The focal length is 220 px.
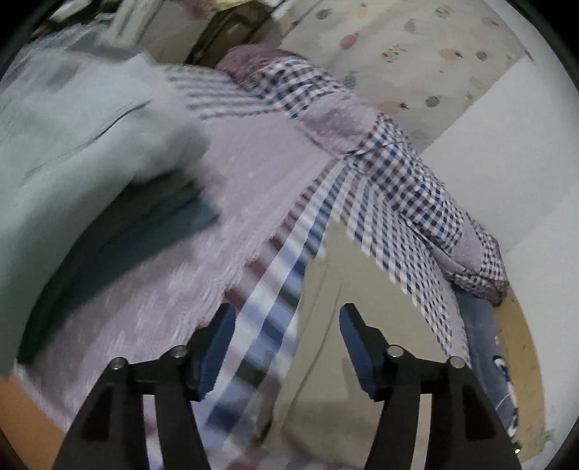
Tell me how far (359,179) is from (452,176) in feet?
2.873

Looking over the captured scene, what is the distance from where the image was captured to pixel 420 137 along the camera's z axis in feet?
3.279

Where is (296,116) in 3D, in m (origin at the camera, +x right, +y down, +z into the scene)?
(0.040, -0.477, 0.691)

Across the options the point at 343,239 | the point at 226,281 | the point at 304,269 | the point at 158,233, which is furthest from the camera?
the point at 343,239

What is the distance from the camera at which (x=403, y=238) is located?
2.269 feet

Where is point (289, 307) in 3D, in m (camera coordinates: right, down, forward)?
(0.005, 0.060, 0.230)

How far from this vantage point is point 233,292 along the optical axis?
0.649 ft

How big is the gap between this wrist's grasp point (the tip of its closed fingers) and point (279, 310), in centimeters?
9.4

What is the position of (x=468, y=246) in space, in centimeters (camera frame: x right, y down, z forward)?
(87.8, -2.3, 80.1)

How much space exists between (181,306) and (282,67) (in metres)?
0.834

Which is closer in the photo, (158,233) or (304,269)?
(158,233)

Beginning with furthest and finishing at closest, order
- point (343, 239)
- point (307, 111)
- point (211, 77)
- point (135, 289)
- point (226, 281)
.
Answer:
point (307, 111), point (211, 77), point (343, 239), point (226, 281), point (135, 289)

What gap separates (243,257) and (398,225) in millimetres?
695

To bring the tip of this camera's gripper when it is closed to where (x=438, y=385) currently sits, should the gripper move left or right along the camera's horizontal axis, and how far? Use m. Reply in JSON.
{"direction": "right", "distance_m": 0.058}

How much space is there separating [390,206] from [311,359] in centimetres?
77.9

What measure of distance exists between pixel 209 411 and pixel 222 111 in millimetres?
537

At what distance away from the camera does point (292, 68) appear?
23.87 inches

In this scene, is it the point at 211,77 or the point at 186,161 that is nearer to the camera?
the point at 186,161

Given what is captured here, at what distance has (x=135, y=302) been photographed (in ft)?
0.457

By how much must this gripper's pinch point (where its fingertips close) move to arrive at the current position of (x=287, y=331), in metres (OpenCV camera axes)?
(0.002, 0.045, 0.080)

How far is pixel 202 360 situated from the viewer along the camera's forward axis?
7.0 centimetres

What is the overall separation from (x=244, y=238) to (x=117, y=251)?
13.3 centimetres

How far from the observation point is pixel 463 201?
1086 mm

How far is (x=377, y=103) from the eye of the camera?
0.977 meters

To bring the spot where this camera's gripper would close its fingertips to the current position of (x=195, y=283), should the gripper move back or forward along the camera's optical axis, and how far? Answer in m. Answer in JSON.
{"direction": "forward", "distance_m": 0.047}

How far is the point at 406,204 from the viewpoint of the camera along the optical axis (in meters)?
0.801

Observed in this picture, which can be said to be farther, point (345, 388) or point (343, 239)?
point (343, 239)
